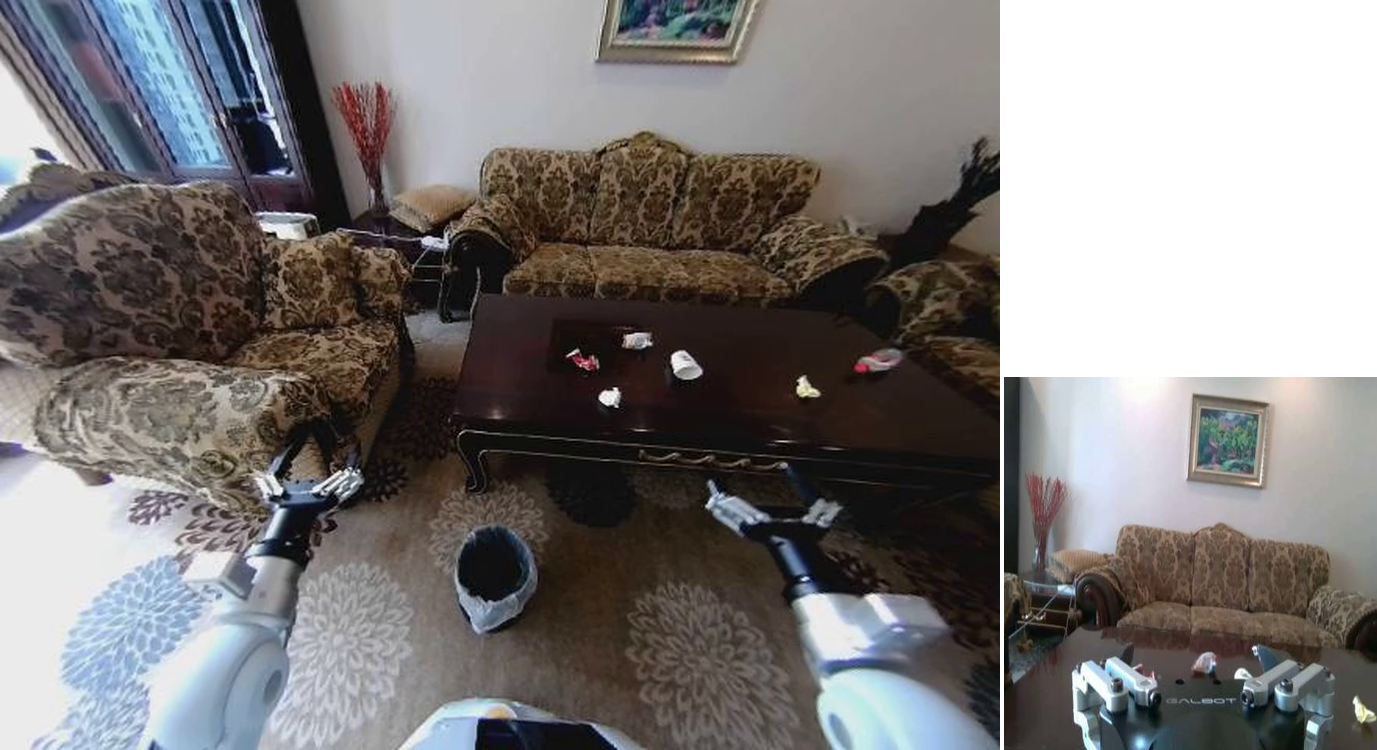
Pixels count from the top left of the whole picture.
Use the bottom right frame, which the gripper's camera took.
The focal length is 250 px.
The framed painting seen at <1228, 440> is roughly 0.79 m across.
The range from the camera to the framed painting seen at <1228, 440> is 2.64 m.
